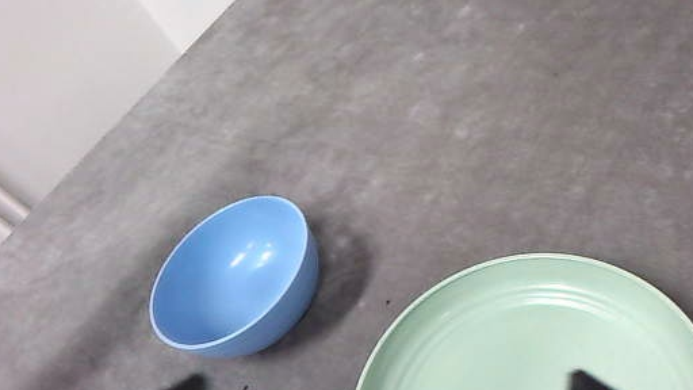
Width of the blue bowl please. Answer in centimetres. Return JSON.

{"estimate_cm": 12.9}

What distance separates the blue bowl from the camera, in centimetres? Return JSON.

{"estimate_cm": 50.2}

